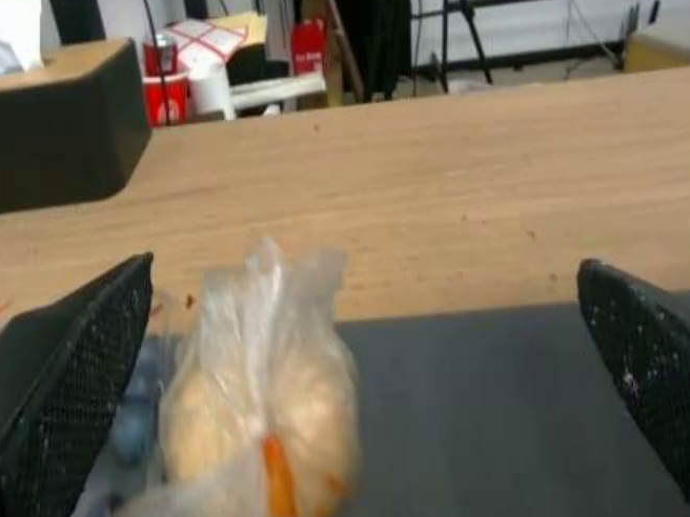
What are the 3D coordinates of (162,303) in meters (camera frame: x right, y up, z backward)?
(-0.114, -0.021, -0.314)

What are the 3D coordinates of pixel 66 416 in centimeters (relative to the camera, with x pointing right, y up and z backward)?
(-4.8, -2.0, -8.5)

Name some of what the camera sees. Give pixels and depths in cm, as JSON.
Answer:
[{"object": "wrapper", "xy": [265, 434], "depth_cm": 17.9}]

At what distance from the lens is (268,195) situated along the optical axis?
397mm

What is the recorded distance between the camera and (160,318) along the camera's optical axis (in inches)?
11.66

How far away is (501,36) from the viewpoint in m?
2.404

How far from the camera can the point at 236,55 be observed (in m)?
0.952

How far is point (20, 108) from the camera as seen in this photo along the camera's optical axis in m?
0.376

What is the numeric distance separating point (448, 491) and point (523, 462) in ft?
0.111

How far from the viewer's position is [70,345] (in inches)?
3.41

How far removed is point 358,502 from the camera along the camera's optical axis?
216 mm

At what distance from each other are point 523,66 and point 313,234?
2.363 m

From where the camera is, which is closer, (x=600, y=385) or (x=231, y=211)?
(x=600, y=385)

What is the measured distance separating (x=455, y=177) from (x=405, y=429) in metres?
0.191

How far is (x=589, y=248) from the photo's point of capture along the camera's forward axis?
0.316 m

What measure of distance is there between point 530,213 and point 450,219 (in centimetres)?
5.2

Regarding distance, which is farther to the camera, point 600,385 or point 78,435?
point 600,385

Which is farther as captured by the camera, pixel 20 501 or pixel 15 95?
pixel 15 95
